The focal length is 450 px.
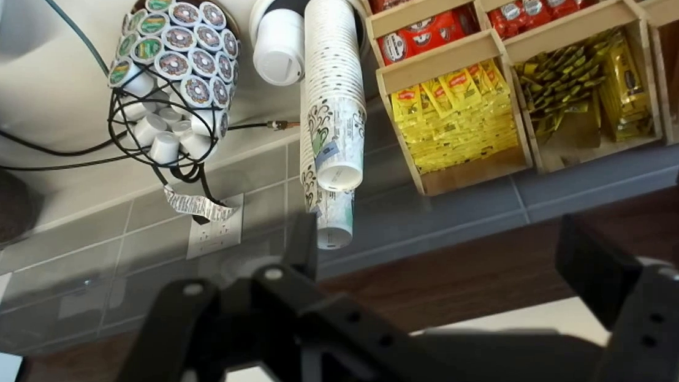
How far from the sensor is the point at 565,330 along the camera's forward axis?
27.0 cm

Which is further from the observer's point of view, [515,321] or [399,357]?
[515,321]

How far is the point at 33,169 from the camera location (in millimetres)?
1094

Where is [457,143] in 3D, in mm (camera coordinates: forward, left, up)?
(636, -168, 68)

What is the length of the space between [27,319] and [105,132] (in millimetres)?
428

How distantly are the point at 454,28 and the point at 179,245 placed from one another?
0.653m

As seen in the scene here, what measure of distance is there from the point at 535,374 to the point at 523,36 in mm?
587

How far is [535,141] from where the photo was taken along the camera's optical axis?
621 millimetres

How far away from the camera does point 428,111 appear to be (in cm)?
59.8

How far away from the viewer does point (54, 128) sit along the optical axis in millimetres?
1003

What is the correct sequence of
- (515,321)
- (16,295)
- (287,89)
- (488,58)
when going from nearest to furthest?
(515,321), (488,58), (287,89), (16,295)

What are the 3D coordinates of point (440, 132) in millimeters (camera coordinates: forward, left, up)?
(620, -140, 81)

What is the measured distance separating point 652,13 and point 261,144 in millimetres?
709

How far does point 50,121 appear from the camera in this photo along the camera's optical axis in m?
0.986

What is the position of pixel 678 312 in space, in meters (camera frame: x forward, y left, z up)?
(0.092, -0.070, -0.025)

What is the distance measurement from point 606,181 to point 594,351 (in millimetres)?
632

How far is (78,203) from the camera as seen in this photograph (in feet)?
3.667

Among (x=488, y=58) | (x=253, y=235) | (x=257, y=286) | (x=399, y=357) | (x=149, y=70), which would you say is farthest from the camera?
(x=253, y=235)

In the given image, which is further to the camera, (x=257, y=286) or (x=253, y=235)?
(x=253, y=235)

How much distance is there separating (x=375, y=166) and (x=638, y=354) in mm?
743

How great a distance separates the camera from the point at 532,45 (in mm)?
564

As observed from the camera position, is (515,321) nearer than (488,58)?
Yes

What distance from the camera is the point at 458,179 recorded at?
66.4 centimetres
